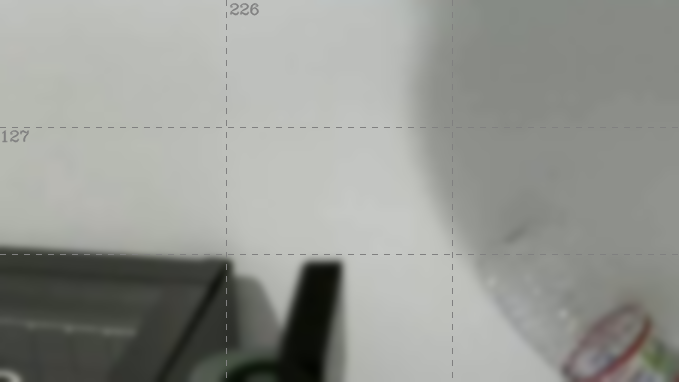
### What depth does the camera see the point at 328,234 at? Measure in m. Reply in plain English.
About 0.577 m from the camera.

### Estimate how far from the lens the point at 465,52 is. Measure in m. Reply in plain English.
The camera is 0.517 m from the point at 465,52.

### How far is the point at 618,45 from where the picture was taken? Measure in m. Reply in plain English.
I'd say 0.495 m.

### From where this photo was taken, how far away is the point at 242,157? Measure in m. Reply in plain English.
Close to 0.572 m.

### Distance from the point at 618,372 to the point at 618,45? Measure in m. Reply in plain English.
roughly 0.192 m

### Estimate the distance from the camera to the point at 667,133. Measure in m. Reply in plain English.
The point at 667,133 sits about 0.505 m away.

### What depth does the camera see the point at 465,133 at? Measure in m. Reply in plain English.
Roughly 0.534 m.

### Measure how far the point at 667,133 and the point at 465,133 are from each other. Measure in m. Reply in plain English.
Looks like 0.120 m.

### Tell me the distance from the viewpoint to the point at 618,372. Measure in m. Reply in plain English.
0.511 m or so.

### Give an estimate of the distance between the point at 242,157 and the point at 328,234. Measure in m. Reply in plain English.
0.074 m or so.

